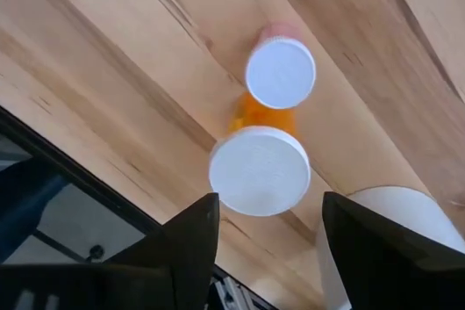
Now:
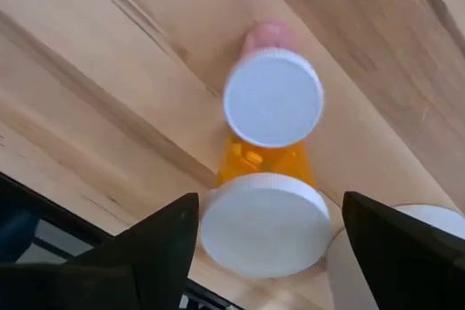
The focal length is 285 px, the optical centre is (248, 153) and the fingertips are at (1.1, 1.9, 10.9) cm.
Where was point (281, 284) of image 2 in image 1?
[274, 257]
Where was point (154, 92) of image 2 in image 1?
[183, 75]
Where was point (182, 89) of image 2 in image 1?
[206, 74]
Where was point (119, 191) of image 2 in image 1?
[141, 160]
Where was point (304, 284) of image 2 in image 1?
[295, 258]
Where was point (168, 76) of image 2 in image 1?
[196, 63]
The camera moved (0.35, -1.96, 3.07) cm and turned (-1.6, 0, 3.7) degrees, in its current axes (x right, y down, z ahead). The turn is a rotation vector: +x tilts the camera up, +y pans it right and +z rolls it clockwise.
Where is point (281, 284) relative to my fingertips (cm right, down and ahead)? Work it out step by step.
In image 1: (274, 257)
Lens distortion: small
Corrected for the turn = (274, 257) rotated by (1.6, 0, -3.7) degrees = (280, 246)
Disparity in y = 246 − 284 = -38 px
Pixels from centre = 246 − 153 = 93 px
Depth = (focal length × move down − pixels from centre × move ahead) ÷ disparity = (285 × (-1.96) − 93 × 3.07) ÷ (-38) = (-558.6 − 285.51) ÷ (-38) = -844.11 ÷ (-38) = 22.2 cm
Right of the camera = (x − centre x) × depth ÷ focal length = (281 − 248) × 22.2 ÷ 285 = 2.6 cm
Down from the camera = (y − centre y) × depth ÷ focal length = (284 − 153) × 22.2 ÷ 285 = 10.2 cm
Offset = (right, down, depth) − fingertips = (2.6, 10.2, 22.2) − (1.1, 1.9, 10.9) = (1.5, 8.3, 11.3) cm
Between the fingers? no
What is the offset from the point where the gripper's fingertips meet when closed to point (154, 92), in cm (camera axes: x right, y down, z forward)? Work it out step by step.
In image 1: (183, 75)
Lens distortion: small
Corrected for the turn = (183, 75) rotated by (1.6, 0, -3.7) degrees = (177, 71)
Disparity in x = 177 − 154 = 23 px
Pixels from centre = 177 − 248 = -71 px
Depth = (focal length × move right − pixels from centre × move ahead) ÷ disparity = (285 × 0.35 − (-71) × 3.07) ÷ 23 = (99.75 − (-217.97)) ÷ 23 = 317.72 ÷ 23 = 13.8 cm
Right of the camera = (x − centre x) × depth ÷ focal length = (154 − 248) × 13.8 ÷ 285 = -4.6 cm
Down from the camera = (y − centre y) × depth ÷ focal length = (92 − 153) × 13.8 ÷ 285 = -3.0 cm
Offset = (right, down, depth) − fingertips = (-4.6, -3.0, 13.8) − (1.1, 1.9, 10.9) = (-5.7, -4.9, 2.9) cm
Between the fingers? no
